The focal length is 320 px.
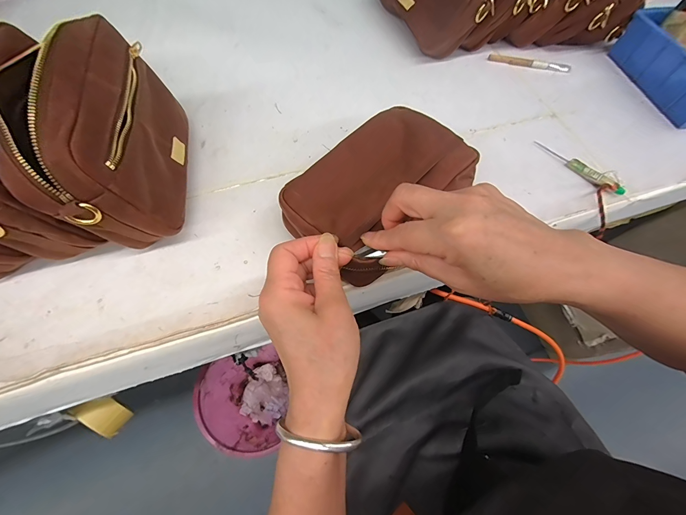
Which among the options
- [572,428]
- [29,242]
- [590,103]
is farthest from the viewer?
[590,103]

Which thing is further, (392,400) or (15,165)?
(392,400)

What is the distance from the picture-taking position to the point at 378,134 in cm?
32.4

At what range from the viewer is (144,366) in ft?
0.982

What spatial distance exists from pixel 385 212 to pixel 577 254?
12.7cm

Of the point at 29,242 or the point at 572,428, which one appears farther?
the point at 572,428

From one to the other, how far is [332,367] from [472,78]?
0.481 meters

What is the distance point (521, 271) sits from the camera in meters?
0.191

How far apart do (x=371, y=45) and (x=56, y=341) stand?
0.552m

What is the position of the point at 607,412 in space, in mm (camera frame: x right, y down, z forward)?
(873, 511, 1040)

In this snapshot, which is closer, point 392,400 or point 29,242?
point 29,242

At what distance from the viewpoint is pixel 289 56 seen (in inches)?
19.08

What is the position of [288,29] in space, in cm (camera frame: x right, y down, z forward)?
(-8.9, -37.0, 51.2)

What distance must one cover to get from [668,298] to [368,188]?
232 millimetres

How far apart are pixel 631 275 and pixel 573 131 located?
1.067 ft

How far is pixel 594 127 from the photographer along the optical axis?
0.443 metres

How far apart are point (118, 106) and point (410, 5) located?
1.465 feet

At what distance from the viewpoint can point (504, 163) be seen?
1.337ft

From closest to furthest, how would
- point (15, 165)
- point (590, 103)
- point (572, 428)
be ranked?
point (15, 165), point (572, 428), point (590, 103)

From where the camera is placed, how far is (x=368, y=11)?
547mm

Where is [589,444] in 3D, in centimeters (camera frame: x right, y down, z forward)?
(29.9, 22.7, 38.2)

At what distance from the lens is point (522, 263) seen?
0.626 ft

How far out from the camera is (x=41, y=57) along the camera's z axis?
0.227 m
